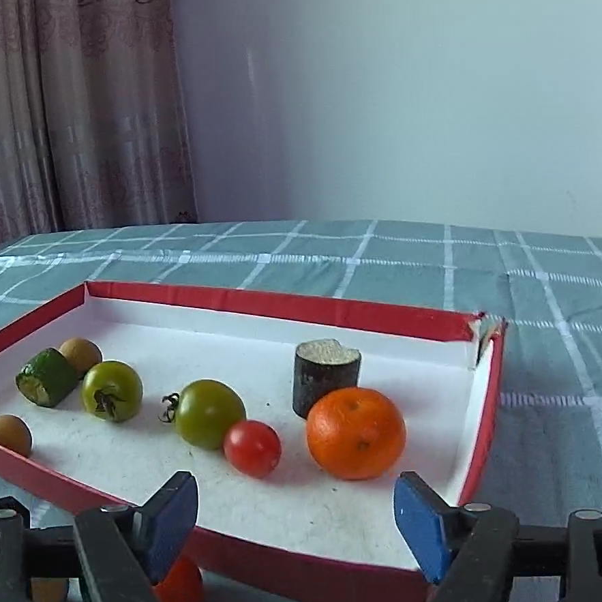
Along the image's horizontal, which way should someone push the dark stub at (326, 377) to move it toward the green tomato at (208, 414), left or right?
left
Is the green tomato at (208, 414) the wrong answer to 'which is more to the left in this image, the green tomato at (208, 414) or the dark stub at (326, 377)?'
no
